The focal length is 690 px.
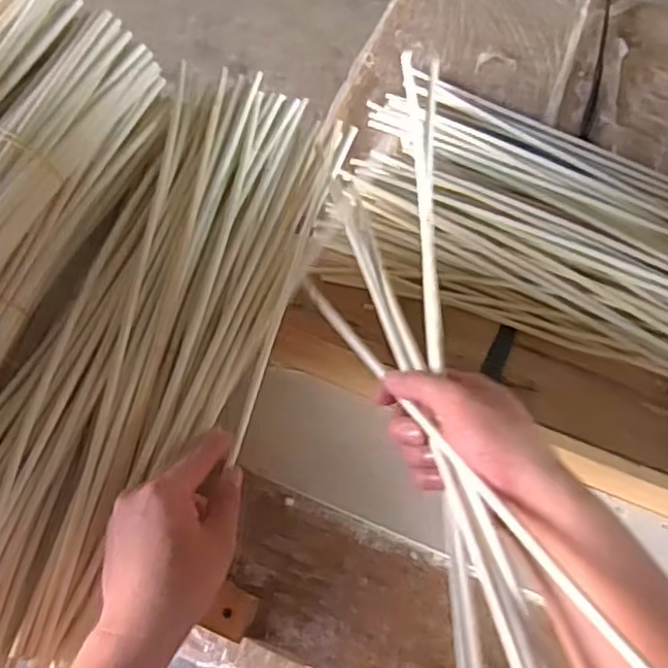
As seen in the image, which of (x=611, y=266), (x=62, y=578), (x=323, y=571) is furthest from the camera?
(x=611, y=266)

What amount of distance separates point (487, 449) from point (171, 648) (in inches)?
8.63

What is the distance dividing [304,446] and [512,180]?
1.420ft

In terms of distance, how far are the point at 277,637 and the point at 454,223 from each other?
0.457 m

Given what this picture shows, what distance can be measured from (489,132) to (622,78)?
227 millimetres

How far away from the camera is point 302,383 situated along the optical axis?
23.21 inches

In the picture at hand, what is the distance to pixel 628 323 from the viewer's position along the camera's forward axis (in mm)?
707

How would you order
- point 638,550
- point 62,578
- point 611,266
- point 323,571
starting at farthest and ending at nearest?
point 611,266 → point 323,571 → point 62,578 → point 638,550

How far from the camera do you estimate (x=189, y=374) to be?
0.540m

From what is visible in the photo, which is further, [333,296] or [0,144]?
[333,296]

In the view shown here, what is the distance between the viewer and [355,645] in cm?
52.6

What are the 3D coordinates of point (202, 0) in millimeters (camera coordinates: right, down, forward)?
(-406, -1031, 2162)

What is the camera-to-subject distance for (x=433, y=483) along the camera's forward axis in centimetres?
46.5

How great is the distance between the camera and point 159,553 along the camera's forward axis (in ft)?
1.358

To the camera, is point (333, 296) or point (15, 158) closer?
point (15, 158)

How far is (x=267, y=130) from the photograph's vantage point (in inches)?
23.55

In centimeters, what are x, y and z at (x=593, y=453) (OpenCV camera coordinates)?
(21.2, 9.7, 56.6)

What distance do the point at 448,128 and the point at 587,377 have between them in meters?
0.343

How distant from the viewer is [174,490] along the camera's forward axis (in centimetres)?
43.6

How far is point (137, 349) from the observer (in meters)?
0.524

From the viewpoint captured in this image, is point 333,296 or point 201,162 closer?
point 201,162

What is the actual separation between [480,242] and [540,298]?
0.088 meters

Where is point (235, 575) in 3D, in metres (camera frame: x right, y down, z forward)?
(-0.078, 0.192, 0.549)
